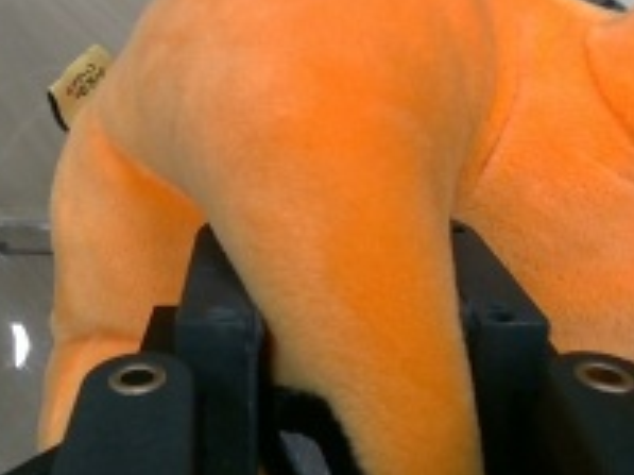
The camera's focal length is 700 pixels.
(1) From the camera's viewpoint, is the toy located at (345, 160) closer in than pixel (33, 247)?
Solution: yes
